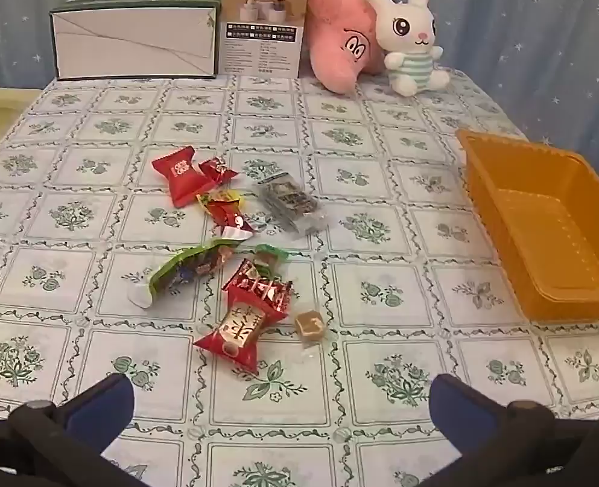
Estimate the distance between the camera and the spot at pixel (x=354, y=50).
68.7 centimeters

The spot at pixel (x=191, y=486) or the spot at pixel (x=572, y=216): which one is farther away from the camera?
the spot at pixel (x=572, y=216)

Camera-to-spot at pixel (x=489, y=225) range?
46.9 centimeters

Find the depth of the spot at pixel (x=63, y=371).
29.7 centimeters

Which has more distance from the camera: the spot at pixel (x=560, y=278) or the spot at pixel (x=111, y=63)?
the spot at pixel (x=111, y=63)

